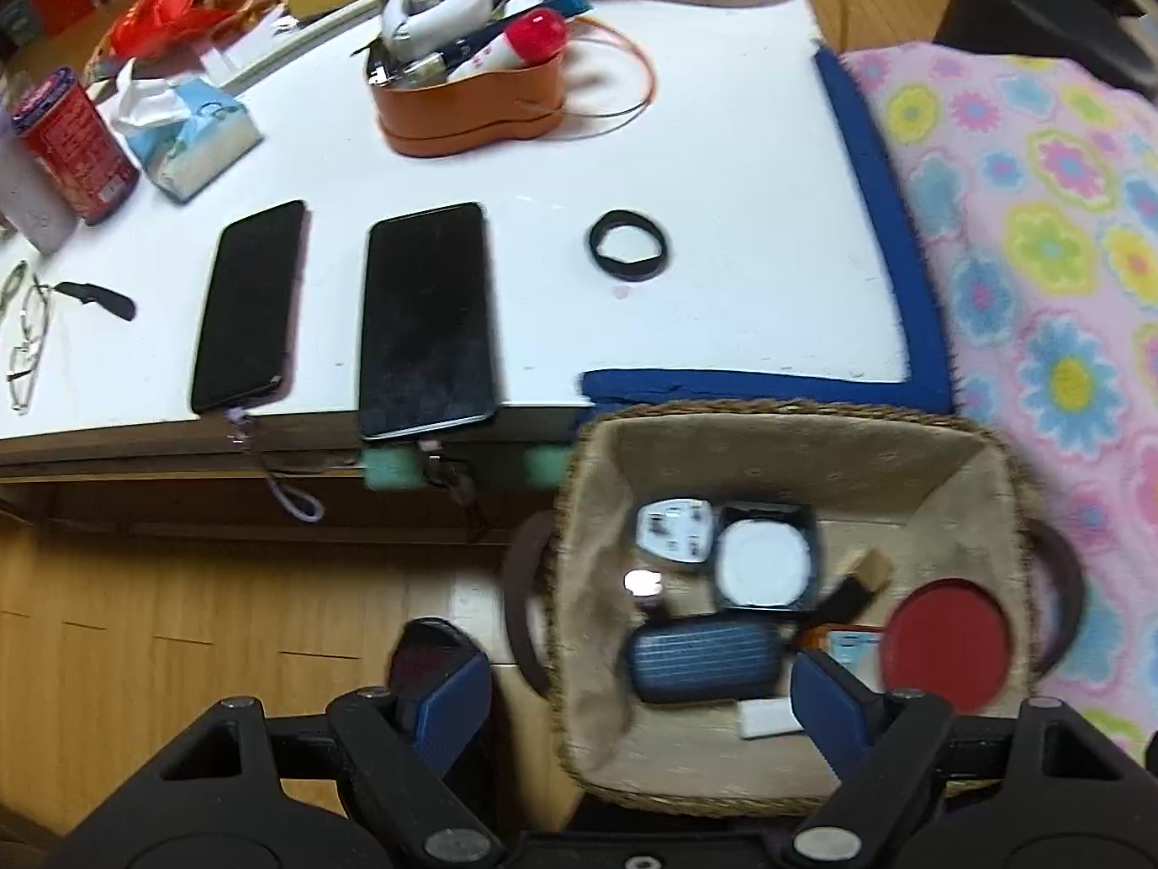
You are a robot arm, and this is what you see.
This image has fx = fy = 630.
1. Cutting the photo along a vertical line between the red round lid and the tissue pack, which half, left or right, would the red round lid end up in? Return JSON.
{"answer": "right"}
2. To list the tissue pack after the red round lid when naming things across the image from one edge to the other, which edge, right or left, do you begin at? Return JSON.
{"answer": "right"}
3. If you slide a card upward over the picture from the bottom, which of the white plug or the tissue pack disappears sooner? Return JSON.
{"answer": "the white plug"}
